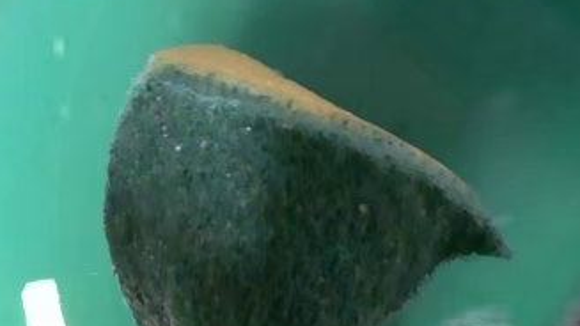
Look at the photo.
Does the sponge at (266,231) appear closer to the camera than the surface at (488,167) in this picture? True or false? true
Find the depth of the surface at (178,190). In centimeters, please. ~7.8 centimeters
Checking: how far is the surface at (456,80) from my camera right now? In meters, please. ~0.138 meters
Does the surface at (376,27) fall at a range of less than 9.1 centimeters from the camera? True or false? false
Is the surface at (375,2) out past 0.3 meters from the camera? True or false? false
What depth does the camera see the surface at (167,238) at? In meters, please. ~0.079 meters
